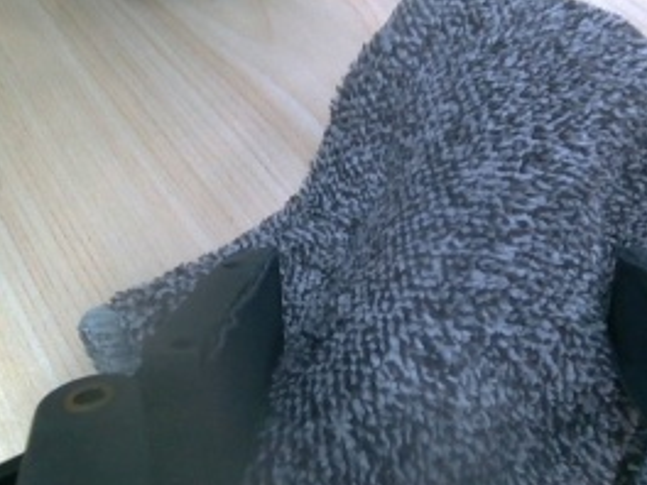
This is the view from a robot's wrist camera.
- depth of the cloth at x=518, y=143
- Around 9.0 centimeters
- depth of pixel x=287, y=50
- Around 16.5 centimeters
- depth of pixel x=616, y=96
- Around 9.3 centimeters
